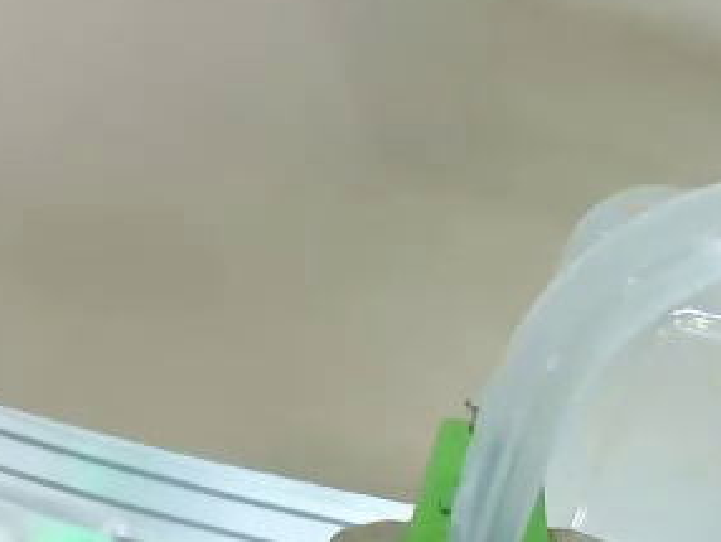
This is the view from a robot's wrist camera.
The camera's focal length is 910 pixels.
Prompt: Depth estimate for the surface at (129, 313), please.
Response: 36.7 cm

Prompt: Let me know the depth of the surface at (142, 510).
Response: 58.0 cm

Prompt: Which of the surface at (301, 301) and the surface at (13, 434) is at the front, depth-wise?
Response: The surface at (301, 301)

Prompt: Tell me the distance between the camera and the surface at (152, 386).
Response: 38.1 cm

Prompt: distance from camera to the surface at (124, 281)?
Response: 36.2 cm

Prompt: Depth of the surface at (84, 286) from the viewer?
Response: 36.4 cm

